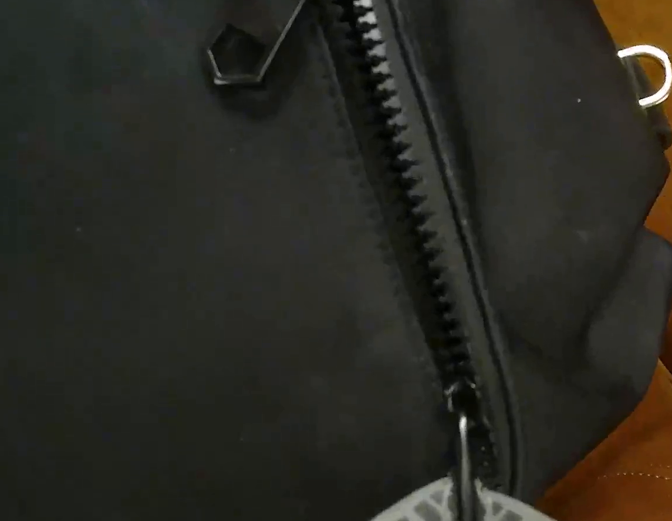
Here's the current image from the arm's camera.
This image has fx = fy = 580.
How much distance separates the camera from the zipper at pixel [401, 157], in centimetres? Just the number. 12.0
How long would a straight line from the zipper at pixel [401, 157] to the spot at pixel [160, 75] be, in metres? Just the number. 0.051
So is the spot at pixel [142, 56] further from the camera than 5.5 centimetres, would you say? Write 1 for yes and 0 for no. 1
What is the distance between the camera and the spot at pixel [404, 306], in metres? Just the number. 0.121
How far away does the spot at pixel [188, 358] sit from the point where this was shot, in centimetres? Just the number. 12.6
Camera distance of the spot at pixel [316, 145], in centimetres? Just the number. 12.2
